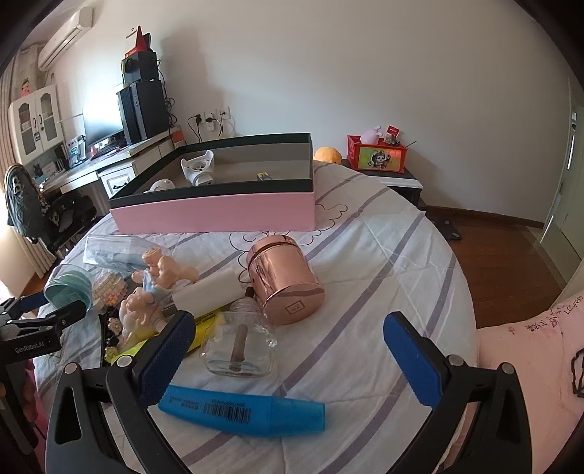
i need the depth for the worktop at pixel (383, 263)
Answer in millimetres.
Maybe 197 mm.
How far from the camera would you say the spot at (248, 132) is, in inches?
Depth: 50.6 in.
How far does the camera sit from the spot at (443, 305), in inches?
6.0 in.
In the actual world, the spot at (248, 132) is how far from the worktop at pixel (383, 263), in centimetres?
Around 137.3 cm.
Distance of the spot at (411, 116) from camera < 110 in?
yes
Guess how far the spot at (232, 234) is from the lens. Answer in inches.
Approximately 9.8 in.
